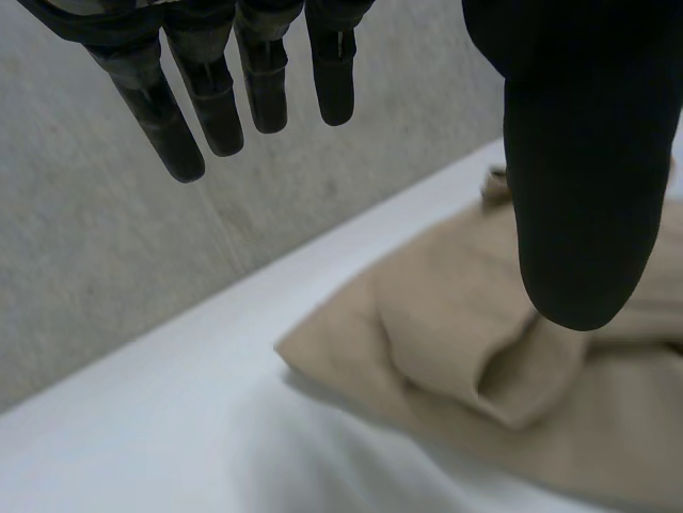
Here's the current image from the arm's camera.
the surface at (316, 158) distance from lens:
74.9 centimetres
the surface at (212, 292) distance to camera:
69.8 centimetres
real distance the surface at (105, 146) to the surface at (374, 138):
45.3 centimetres
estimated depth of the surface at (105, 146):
59.8 centimetres
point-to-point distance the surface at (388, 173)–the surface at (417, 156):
7.8 centimetres
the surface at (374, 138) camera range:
79.7 centimetres
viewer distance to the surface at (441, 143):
87.1 centimetres
